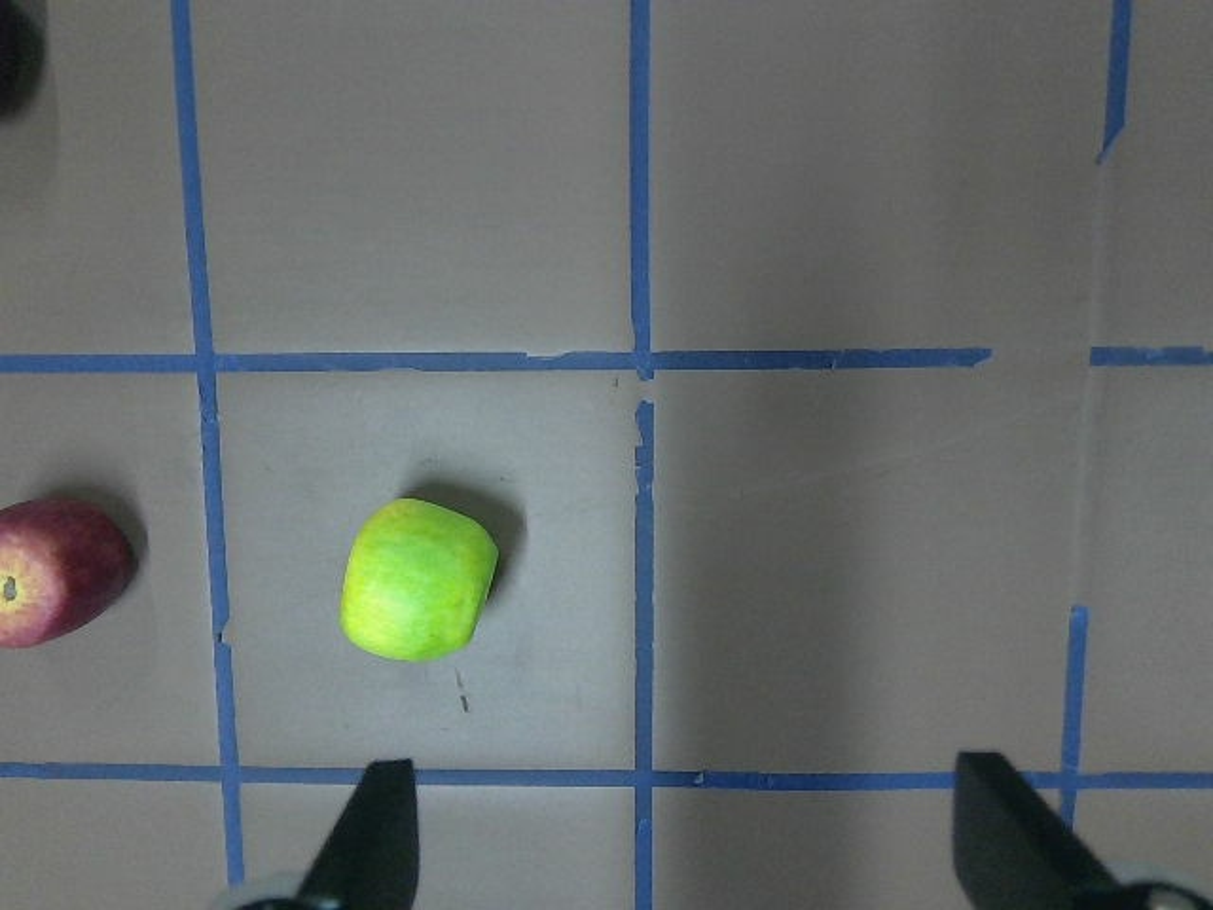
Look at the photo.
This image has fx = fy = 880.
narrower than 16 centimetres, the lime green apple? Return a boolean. True
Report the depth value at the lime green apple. 41 centimetres.
